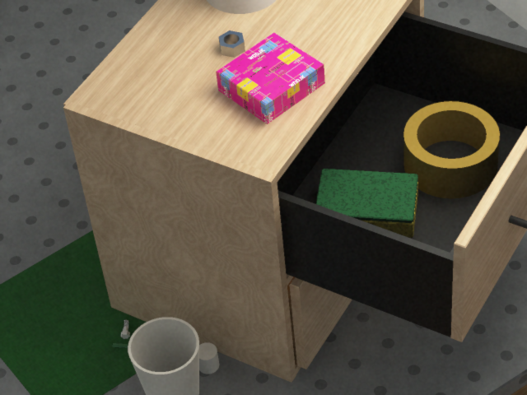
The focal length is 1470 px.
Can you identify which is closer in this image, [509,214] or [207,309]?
[509,214]

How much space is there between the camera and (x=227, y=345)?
1.689 metres

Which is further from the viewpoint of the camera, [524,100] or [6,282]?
[6,282]

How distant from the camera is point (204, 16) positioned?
1.610 metres

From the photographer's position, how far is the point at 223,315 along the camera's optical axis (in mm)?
1648

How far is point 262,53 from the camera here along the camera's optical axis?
151.8cm

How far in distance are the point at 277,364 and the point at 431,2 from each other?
68.8 cm

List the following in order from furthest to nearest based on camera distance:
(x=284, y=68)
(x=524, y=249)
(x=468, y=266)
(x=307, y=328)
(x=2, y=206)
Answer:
(x=2, y=206) → (x=524, y=249) → (x=307, y=328) → (x=284, y=68) → (x=468, y=266)

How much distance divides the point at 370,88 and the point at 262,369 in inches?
13.98

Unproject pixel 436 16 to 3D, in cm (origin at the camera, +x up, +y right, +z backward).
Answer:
(25.7, 24.6, -208.8)

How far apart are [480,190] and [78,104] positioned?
449 mm

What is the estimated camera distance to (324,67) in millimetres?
1505

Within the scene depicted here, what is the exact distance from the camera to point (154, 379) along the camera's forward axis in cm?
157.5

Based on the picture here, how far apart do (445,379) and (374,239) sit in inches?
11.48

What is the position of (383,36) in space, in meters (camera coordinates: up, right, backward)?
(0.173, 0.129, -1.575)

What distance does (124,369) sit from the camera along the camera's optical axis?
5.585 ft

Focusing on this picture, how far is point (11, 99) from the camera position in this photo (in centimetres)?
203.7
